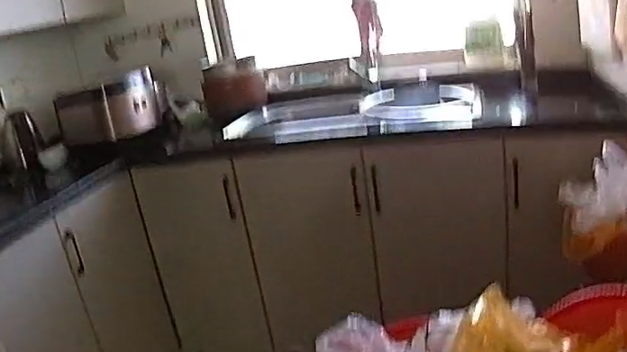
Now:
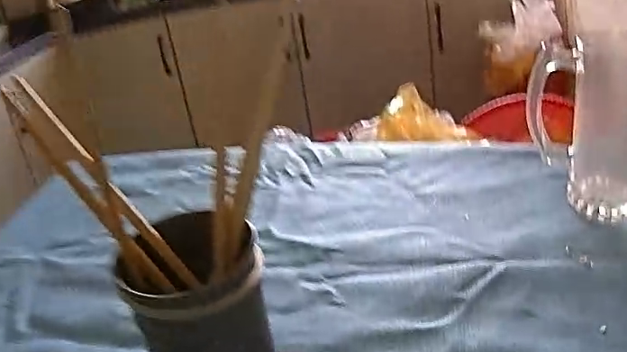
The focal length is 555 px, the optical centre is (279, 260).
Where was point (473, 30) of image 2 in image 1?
[552, 190]
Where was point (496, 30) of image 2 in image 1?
[577, 193]
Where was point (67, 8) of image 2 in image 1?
[128, 140]
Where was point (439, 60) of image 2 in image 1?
[513, 218]
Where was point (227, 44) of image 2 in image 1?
[295, 193]
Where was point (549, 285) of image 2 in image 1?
out of view
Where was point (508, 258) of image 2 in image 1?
out of view
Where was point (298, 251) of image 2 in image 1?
out of view
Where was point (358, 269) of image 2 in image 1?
out of view
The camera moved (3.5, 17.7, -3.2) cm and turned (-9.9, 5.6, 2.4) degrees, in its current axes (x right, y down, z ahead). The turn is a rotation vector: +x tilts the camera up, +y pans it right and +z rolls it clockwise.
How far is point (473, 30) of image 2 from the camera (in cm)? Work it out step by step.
Same point in image 1: (552, 190)
Lens distortion: too large to triangulate
Estimated depth ≈ 130.0 cm
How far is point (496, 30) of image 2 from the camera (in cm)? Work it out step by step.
Same point in image 1: (577, 193)
Lens distortion: too large to triangulate
Estimated depth ≈ 113.2 cm
